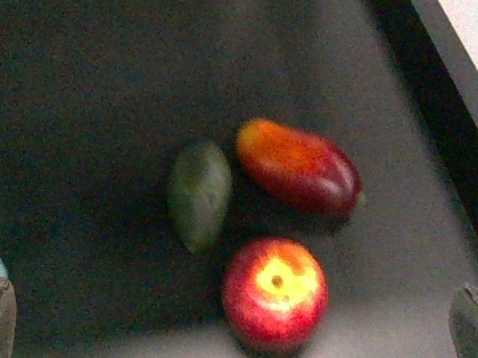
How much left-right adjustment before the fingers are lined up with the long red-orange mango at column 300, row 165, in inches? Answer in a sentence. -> To line the gripper up with the long red-orange mango at column 300, row 165, it needs to move 3.3 in right.
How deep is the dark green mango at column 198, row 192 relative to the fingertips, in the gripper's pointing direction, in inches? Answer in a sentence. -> Projected onto the approach axis, the distance from the fingertips to the dark green mango at column 198, row 192 comes to 11.9 in.
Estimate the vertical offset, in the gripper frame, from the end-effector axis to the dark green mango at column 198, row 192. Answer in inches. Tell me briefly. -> Move the gripper 6.2 in down.
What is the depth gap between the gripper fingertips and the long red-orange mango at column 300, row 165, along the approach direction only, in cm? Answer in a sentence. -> Along the tool axis, the long red-orange mango at column 300, row 165 sits beyond the tool tip by 31.8 cm.
